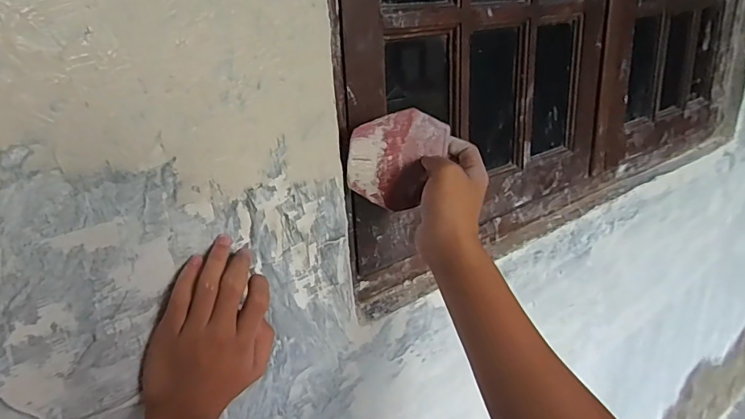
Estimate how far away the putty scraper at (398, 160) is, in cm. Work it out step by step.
Edges: (347, 156), (448, 156)
True span: about 9.9 cm
Span in pixels = 448 - 347 = 101 px
Focal length: about 460 px
Depth = focal length * true span / span in pixels = 460 * 9.9 / 101 = 45.1 cm
